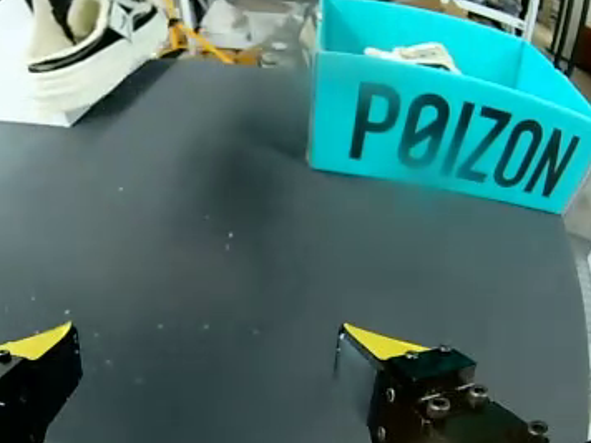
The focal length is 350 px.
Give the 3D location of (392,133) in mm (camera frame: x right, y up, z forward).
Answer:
(114, 97, 383)

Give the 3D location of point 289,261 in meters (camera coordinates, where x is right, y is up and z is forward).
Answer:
(-0.005, -0.039, 0.348)

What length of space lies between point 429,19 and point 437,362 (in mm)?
608

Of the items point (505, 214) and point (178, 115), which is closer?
point (505, 214)

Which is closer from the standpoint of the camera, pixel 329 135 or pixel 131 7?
pixel 131 7

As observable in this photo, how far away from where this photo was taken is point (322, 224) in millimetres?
381

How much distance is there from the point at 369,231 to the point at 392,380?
1.010 feet

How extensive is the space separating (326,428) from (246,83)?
1.789ft

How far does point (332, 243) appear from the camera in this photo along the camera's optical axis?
1.200ft

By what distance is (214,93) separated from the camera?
562mm

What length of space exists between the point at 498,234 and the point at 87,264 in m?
0.48

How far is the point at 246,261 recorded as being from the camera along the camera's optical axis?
34.4 centimetres

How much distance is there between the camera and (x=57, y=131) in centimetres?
48.3

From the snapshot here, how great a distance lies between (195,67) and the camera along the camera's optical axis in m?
0.63

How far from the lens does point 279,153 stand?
18.05 inches

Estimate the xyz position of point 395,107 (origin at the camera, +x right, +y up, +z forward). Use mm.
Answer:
(114, 121, 359)

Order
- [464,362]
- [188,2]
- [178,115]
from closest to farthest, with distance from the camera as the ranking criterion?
1. [464,362]
2. [178,115]
3. [188,2]

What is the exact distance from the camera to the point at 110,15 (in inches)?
9.24

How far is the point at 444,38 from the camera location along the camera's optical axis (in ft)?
1.73

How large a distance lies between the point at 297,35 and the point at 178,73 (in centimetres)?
137.5

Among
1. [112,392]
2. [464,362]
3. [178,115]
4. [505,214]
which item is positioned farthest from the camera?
[178,115]

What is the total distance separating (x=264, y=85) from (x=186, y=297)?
0.42 metres

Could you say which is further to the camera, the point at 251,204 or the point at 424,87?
the point at 251,204
